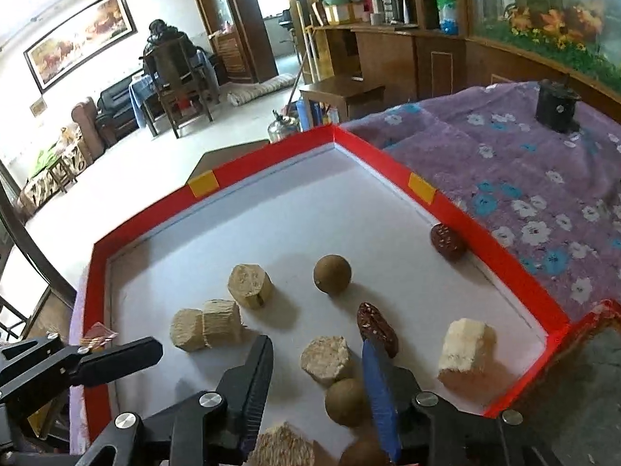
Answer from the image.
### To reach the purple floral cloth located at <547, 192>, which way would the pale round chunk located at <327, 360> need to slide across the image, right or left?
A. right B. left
A

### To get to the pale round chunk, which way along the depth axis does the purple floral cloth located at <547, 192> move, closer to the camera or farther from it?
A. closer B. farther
A

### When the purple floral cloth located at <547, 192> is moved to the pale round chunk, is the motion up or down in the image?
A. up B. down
B

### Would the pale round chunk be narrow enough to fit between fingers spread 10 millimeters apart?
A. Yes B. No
B

